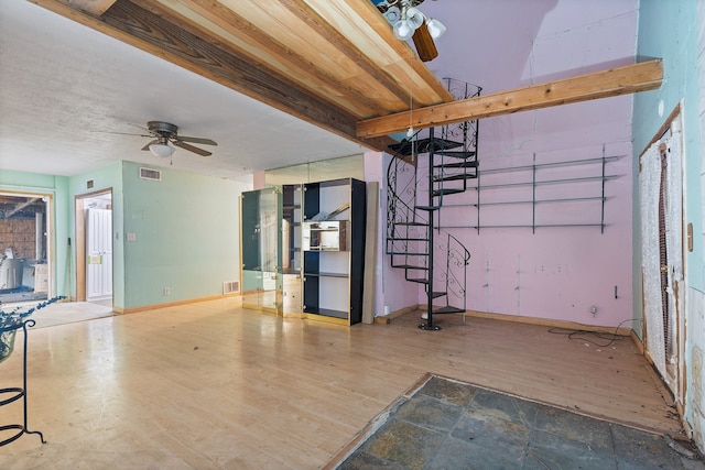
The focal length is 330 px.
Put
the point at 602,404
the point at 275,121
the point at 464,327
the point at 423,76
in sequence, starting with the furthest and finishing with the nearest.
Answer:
the point at 464,327
the point at 275,121
the point at 423,76
the point at 602,404

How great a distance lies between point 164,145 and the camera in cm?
359

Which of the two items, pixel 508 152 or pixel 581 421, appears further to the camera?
pixel 508 152

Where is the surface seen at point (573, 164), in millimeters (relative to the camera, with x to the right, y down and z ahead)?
(3068, -979, 4527)

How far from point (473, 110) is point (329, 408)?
3107 mm

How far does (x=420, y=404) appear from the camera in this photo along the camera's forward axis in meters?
2.46

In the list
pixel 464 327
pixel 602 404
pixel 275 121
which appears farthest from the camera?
pixel 464 327

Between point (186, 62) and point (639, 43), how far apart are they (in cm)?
459

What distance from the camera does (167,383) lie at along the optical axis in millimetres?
2830

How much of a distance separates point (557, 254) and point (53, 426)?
5.60 metres

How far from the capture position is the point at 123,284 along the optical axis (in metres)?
5.42

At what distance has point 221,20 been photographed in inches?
86.2

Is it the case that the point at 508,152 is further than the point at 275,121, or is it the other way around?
the point at 508,152

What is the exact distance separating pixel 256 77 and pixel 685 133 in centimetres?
318

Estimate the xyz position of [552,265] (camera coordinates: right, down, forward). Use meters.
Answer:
(2.87, 0.44, 4.68)

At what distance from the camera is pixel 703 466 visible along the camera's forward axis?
1778 mm

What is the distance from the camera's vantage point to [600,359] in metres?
3.36

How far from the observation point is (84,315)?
5.37 metres

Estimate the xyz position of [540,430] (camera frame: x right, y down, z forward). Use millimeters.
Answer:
(1217, 1270, 2111)

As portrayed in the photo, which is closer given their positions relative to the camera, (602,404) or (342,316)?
(602,404)

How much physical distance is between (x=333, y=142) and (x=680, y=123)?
3.41 metres

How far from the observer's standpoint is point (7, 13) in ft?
6.03

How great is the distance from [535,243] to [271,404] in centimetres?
421
